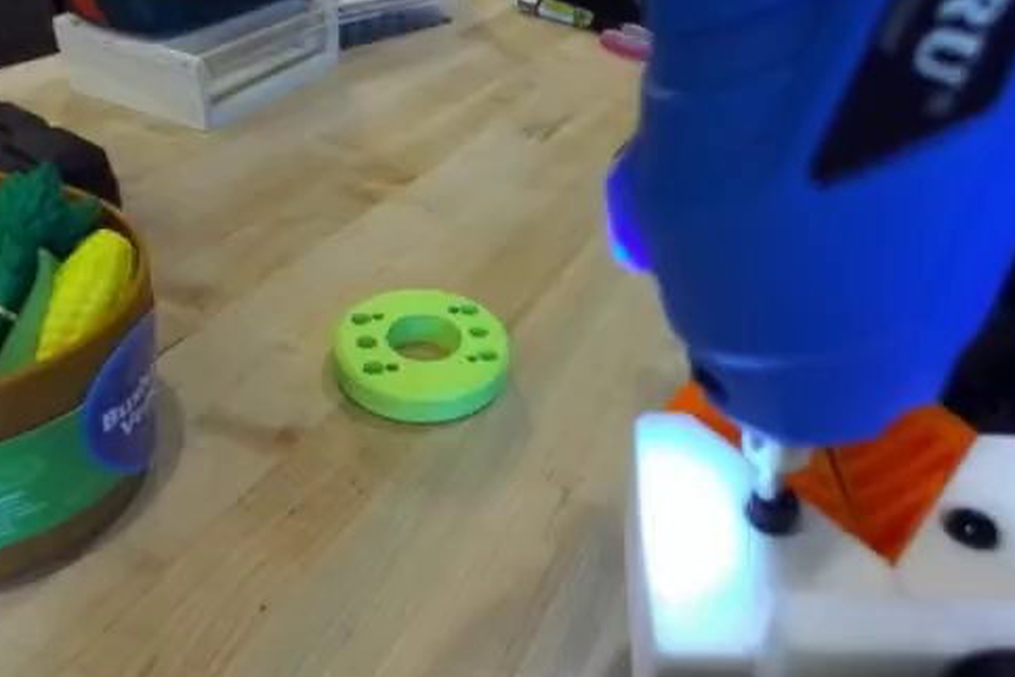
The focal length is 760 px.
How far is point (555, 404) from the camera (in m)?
0.400
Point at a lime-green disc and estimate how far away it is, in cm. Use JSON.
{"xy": [423, 343], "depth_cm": 41.3}
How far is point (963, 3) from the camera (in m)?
0.081
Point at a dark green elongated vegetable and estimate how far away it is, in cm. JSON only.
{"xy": [34, 219], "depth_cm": 26.2}
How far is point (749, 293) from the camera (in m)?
0.105
